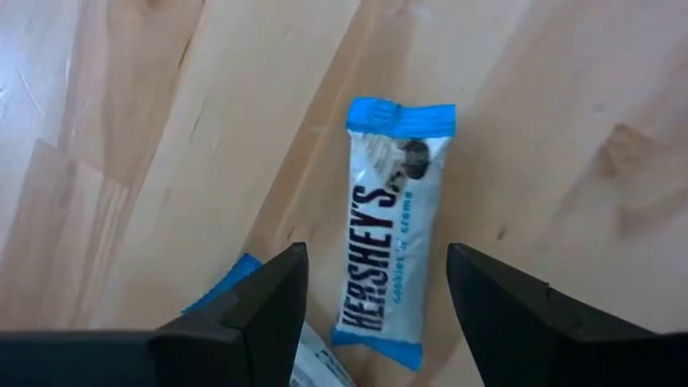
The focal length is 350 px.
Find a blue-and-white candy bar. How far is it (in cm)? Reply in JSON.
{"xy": [389, 231], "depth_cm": 10.8}
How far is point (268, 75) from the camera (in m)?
0.117
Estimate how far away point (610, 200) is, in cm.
11.7
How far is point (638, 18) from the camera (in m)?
0.104
